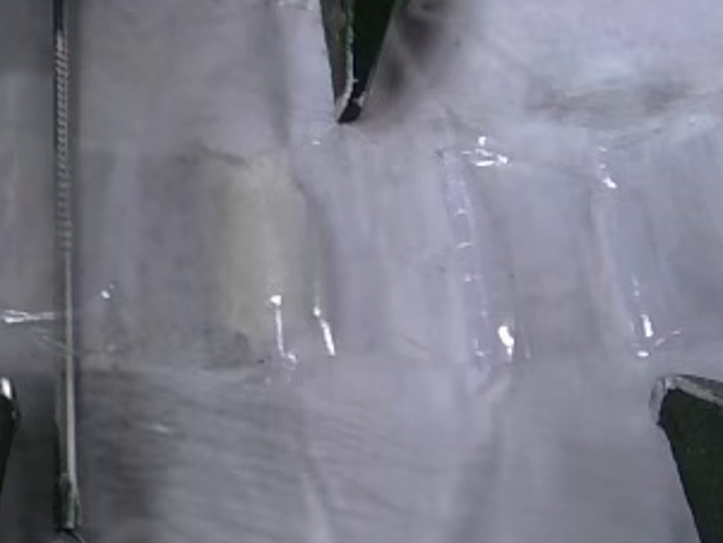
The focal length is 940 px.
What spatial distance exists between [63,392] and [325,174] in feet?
0.15

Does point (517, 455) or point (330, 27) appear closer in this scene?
point (517, 455)

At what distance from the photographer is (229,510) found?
0.10m

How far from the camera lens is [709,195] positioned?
0.12 m

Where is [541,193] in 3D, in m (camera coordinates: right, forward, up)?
(0.023, 0.125, 0.010)

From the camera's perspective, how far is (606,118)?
0.432ft

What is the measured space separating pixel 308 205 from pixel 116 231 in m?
0.03

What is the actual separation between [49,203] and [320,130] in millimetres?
37

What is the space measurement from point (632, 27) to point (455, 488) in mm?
75

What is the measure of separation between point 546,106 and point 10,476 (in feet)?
0.28

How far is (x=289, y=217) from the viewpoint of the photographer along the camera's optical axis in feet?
0.40

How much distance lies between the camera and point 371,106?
131 millimetres

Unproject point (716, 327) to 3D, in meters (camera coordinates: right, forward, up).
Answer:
(0.041, 0.115, -0.007)

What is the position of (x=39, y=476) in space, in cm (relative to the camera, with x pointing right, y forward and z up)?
(-3.5, 9.7, -2.2)

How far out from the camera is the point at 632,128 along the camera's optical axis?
131 mm

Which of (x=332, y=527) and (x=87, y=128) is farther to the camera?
(x=87, y=128)

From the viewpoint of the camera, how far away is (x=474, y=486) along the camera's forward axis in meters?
0.10

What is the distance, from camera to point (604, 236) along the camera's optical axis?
0.12 meters

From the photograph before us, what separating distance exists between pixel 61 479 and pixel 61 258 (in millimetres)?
30

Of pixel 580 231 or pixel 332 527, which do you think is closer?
pixel 332 527

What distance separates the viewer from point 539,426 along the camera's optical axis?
107 mm
